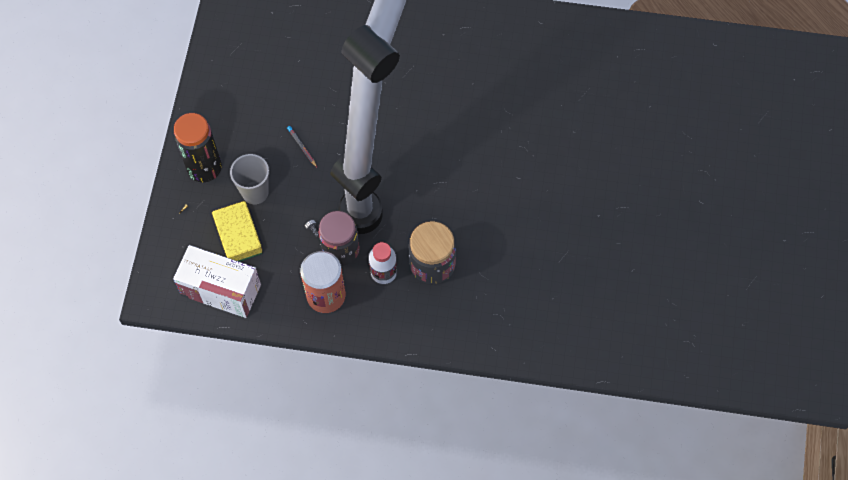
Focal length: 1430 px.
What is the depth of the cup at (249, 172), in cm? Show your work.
True size ≈ 8.3 cm
Edges: (249, 154), (249, 202)
Size in the image = 202 - 154 = 48 px
Depth = focal length × true size / size in the image = 1430 × 8.3 / 48 = 247.3 cm
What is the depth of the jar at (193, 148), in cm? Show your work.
True size ≈ 6.0 cm
Edges: (180, 153), (214, 142)
Size in the image = √((214 - 180)² + (153 - 142)²) = 36 px
Depth = focal length × true size / size in the image = 1430 × 6.0 / 36 = 238.3 cm
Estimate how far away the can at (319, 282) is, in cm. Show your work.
True size ≈ 6.3 cm
Edges: (304, 285), (342, 278)
Size in the image = √((342 - 304)² + (285 - 278)²) = 39 px
Depth = focal length × true size / size in the image = 1430 × 6.3 / 39 = 231.0 cm
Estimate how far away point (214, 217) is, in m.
2.460
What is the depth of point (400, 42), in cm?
263.0
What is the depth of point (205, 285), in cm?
236.0
